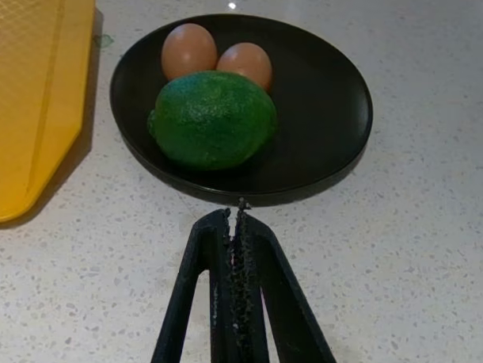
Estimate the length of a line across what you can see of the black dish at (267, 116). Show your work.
True span: about 20.1 cm
Endpoints: (112, 75), (366, 143)
Span in pixels = sqrt((366 - 112)^2 + (143 - 75)^2) = 263 px
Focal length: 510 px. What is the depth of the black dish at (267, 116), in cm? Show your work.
Distance = focal length * true span / span in pixels = 510 * 20.1 / 263 = 39.0 cm
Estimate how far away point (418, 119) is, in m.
0.413
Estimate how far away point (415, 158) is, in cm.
39.1
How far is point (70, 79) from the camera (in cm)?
37.5
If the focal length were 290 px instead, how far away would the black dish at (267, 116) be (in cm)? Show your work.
Distance = focal length * true span / span in pixels = 290 * 20.1 / 263 = 22.2 cm
